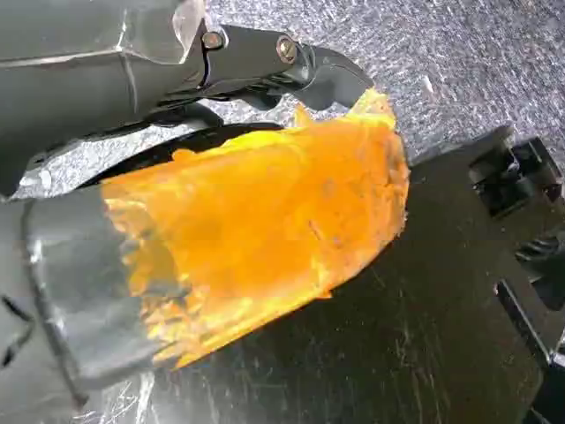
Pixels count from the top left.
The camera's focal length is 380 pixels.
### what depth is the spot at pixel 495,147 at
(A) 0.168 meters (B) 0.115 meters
(A) 0.168 meters

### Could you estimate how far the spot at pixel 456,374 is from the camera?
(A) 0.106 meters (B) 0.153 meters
(A) 0.106 meters

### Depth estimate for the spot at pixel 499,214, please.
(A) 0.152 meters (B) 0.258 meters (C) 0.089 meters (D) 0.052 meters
(A) 0.152 meters

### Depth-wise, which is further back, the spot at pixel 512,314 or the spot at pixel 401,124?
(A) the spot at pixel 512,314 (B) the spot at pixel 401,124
(B) the spot at pixel 401,124

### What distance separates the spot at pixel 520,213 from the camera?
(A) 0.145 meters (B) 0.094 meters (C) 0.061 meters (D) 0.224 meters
(A) 0.145 meters

